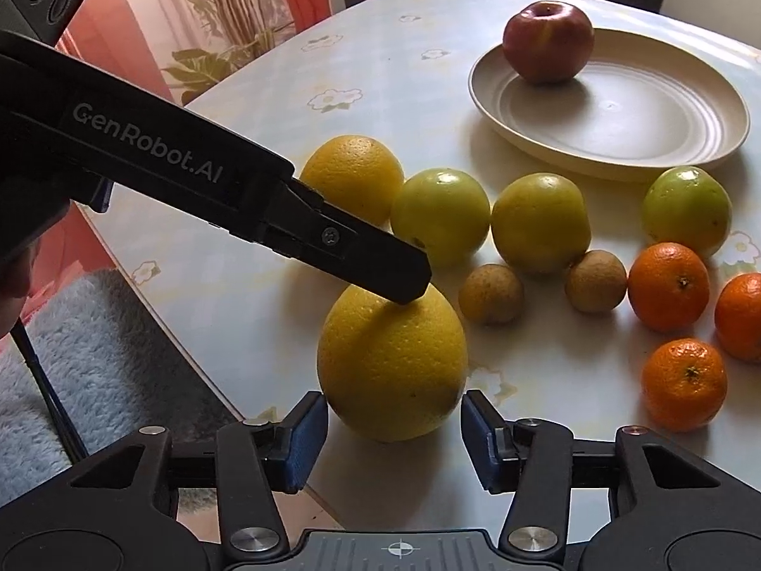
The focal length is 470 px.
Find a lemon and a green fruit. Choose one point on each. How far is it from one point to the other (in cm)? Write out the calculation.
Lemon: pixel (390, 363), depth ~ 13.0 cm
Green fruit: pixel (442, 209), depth ~ 20.6 cm
Difference across the image ~ 6.0 cm
Depth difference = 20.6 - 13.0 = 7.6 cm
Distance = sqrt(difference across the image**2 + depth difference**2) = sqrt(6.0**2 + 7.6**2) = 9.7 cm
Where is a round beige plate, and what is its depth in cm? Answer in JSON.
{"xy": [646, 109], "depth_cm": 28.1}
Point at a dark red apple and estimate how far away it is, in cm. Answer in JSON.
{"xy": [548, 40], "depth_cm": 27.8}
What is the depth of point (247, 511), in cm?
6.4
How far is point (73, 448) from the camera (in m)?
0.212
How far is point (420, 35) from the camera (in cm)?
42.7
